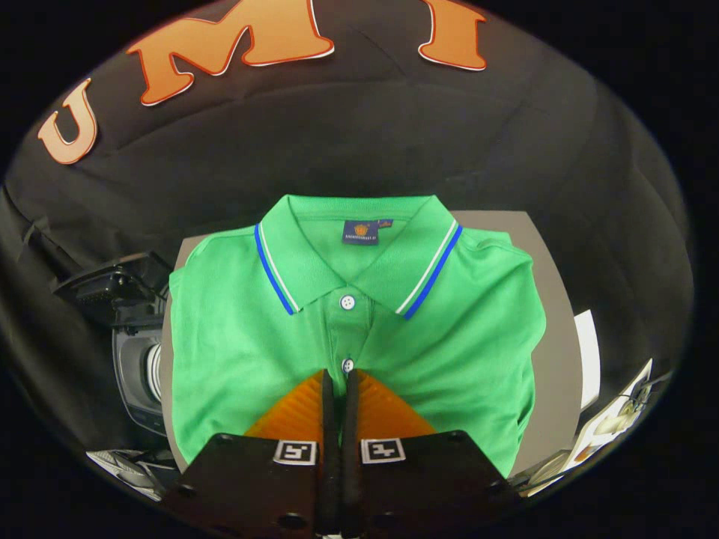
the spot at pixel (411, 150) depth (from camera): 497 millimetres.
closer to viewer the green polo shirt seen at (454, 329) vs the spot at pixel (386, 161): The green polo shirt seen at (454, 329).
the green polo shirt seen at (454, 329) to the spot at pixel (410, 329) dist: 29 millimetres.
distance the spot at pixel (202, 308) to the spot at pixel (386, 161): 526 millimetres.
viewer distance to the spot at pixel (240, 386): 123 millimetres.
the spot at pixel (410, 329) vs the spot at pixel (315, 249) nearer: The spot at pixel (410, 329).
